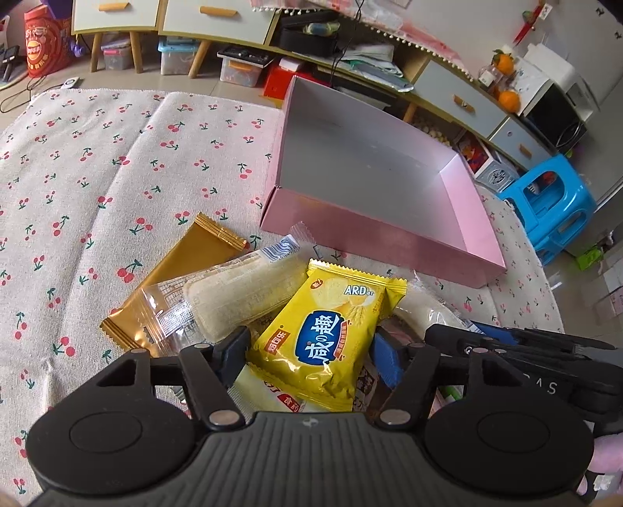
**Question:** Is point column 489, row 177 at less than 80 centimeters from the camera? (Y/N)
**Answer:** N

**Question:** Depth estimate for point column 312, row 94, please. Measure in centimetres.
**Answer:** 29.2 centimeters

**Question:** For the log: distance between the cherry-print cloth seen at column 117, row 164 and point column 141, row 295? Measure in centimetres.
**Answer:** 12.8 centimeters

